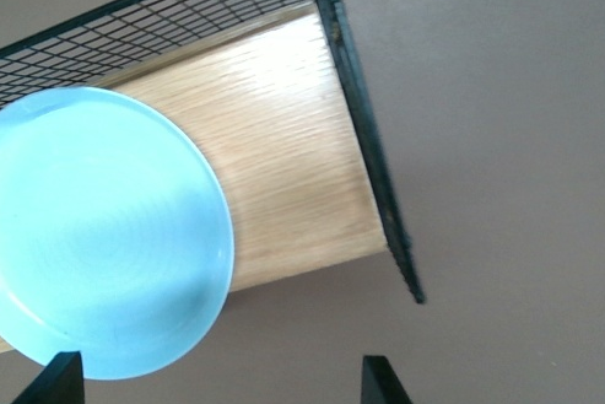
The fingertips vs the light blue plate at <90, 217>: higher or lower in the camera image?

lower

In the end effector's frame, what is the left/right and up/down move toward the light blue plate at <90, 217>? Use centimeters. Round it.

10 cm left and 3 cm up

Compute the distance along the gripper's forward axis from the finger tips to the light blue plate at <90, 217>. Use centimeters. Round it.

approximately 15 cm

